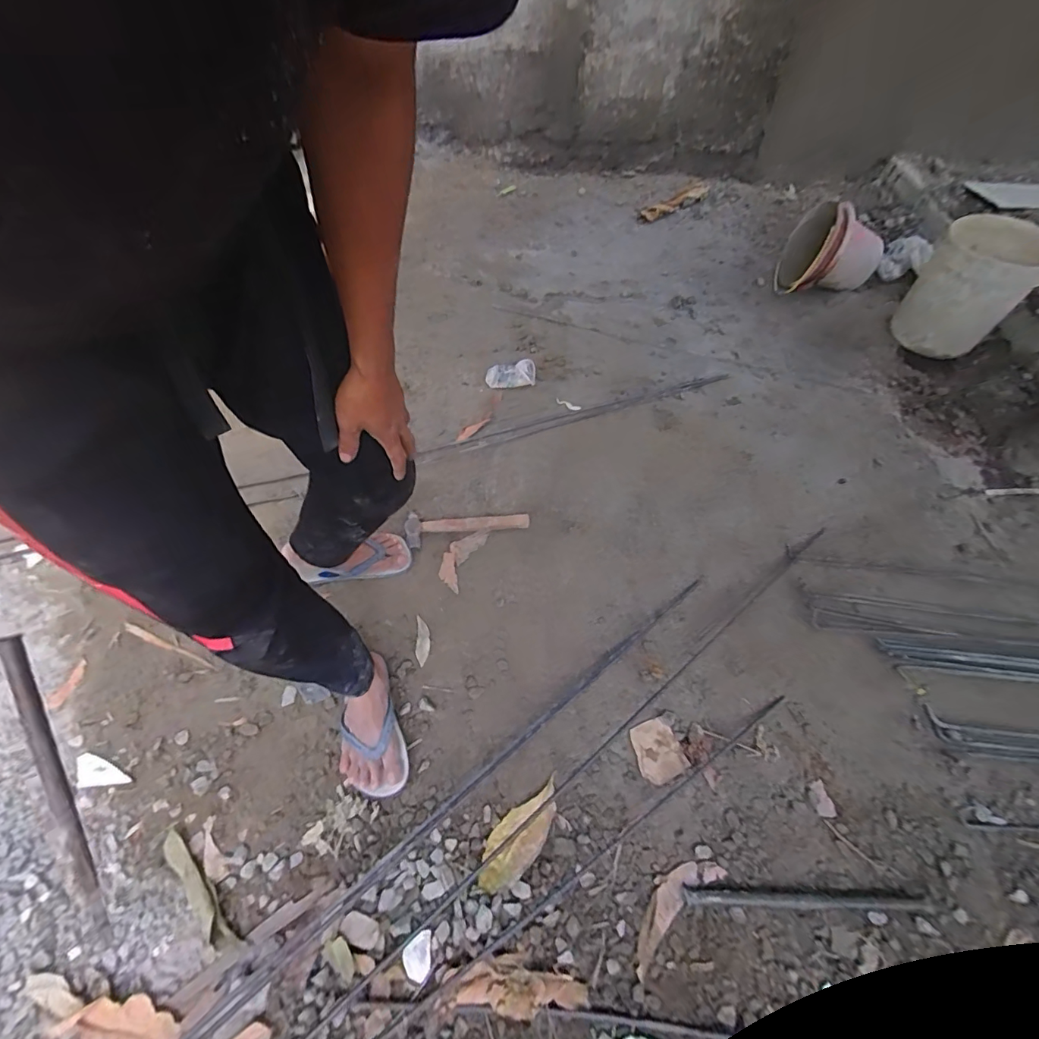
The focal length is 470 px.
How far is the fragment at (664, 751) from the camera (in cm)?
90.3
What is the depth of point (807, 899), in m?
0.760
